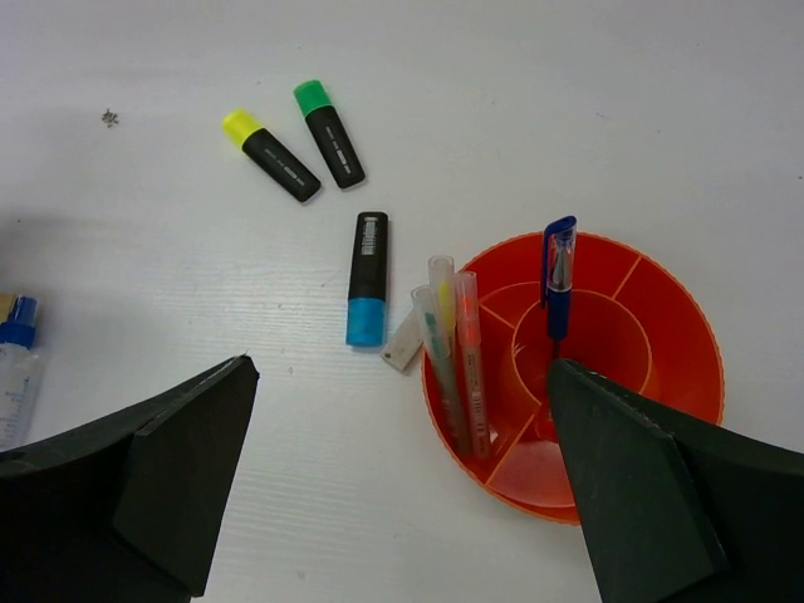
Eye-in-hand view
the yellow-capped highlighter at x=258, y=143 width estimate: 1.1 inches
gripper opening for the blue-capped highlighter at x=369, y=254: 1.0 inches
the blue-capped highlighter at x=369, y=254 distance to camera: 14.3 inches
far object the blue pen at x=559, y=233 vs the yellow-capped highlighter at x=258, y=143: the yellow-capped highlighter
